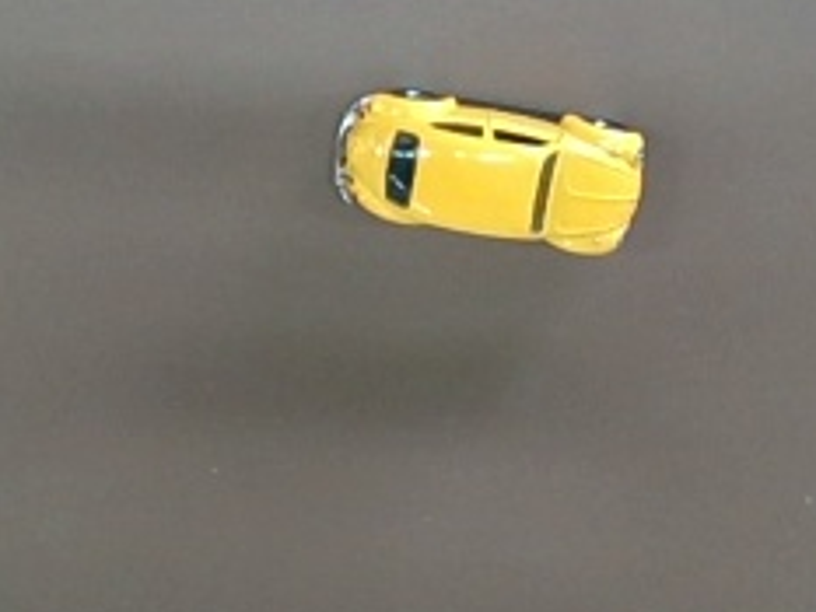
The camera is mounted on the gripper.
[request] How wide do my fingers need to spread to hold the yellow beetle car at pixel column 481, row 169?
[reply] approx. 4.6 centimeters
[request] Determine the length of the yellow beetle car at pixel column 481, row 169.
[reply] approx. 10.9 centimeters
